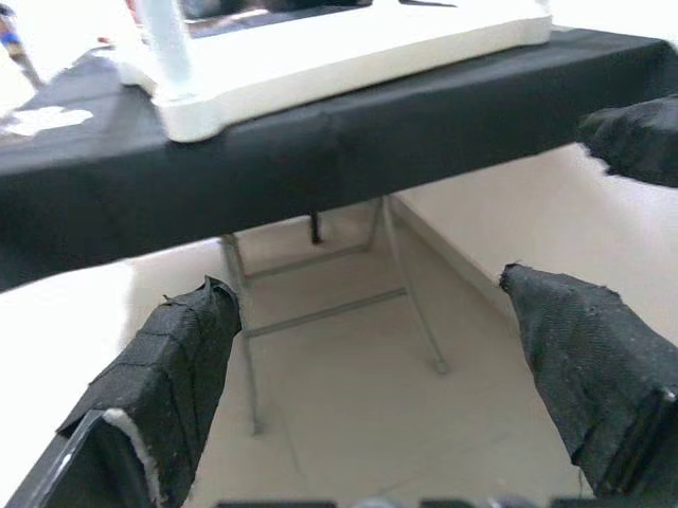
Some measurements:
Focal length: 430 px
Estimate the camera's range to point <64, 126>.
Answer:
about 48.7 centimetres
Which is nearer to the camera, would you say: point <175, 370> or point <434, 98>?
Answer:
point <175, 370>
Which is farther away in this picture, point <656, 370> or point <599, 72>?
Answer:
point <599, 72>
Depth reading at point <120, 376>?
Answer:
about 6.6 centimetres
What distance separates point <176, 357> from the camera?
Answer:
about 7.2 centimetres
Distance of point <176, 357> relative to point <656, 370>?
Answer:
about 7.5 centimetres
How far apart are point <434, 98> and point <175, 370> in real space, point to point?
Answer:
about 49.1 centimetres
